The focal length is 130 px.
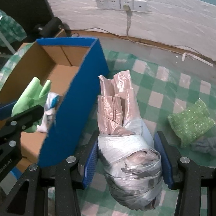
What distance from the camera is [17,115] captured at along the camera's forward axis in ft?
0.387

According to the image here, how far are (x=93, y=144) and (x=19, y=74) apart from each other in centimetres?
34.0

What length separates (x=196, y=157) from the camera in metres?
0.227

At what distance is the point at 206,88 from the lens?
0.258 meters

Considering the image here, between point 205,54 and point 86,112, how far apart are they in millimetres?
842

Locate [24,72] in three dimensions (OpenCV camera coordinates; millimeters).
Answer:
(-246, -97, 320)

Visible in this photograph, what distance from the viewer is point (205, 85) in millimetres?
259

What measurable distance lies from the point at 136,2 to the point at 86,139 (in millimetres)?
750

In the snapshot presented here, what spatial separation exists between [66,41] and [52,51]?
8.9cm

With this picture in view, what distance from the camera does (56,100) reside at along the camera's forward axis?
1.020 ft

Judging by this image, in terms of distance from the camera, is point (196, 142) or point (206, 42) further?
point (206, 42)

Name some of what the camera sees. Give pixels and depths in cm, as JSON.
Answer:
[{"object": "green sparkly pouch", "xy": [190, 122], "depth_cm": 24.3}, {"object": "small grey cloth", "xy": [208, 146], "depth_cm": 21.0}]

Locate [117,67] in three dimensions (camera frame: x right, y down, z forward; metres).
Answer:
(0.024, -0.103, 0.330)

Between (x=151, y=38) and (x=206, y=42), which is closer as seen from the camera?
(x=206, y=42)

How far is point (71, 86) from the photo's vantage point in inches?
8.20

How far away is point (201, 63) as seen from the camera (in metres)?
0.685

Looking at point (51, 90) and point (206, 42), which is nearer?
point (51, 90)

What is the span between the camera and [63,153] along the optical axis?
0.757 feet
